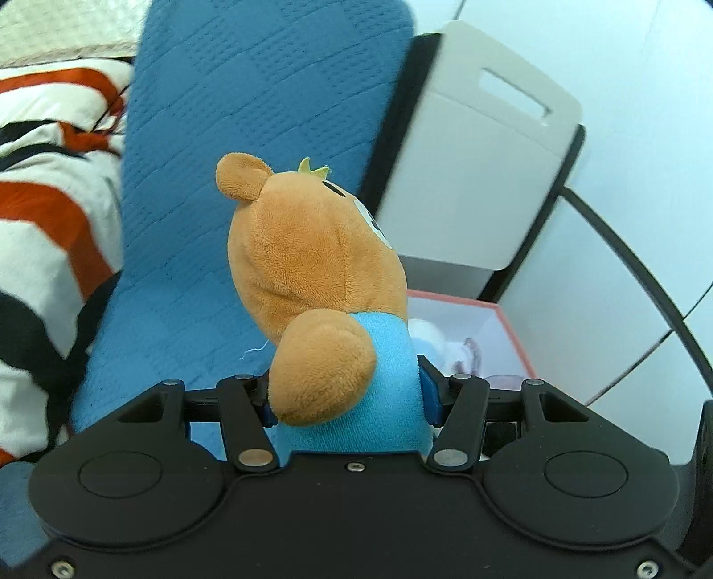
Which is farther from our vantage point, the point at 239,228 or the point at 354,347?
the point at 239,228

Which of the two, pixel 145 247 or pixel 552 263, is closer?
pixel 145 247

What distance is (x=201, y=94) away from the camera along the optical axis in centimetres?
35.6

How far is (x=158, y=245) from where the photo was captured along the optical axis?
0.475m

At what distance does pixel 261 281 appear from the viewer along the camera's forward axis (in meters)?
0.120

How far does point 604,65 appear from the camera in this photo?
452 millimetres

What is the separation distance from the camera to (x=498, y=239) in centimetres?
55.4

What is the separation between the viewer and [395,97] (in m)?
0.381

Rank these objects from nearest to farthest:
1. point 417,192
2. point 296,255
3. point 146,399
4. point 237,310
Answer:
point 146,399, point 296,255, point 417,192, point 237,310

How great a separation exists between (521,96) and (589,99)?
0.933ft

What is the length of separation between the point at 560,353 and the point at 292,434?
664 millimetres

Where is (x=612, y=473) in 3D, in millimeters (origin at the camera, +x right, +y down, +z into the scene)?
(51, 39, 43)

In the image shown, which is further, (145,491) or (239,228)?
(239,228)

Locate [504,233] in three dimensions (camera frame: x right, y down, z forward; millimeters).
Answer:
(261, -82, 548)

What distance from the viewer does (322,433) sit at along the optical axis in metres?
0.098

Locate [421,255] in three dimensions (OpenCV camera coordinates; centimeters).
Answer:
(10.6, -3.8, 53.6)

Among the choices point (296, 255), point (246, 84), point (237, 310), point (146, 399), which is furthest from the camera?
point (237, 310)

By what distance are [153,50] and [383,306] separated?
449mm

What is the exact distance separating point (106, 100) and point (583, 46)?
1.107 meters

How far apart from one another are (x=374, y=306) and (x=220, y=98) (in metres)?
0.389

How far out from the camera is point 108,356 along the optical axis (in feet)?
1.302

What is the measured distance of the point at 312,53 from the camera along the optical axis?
35.3 centimetres
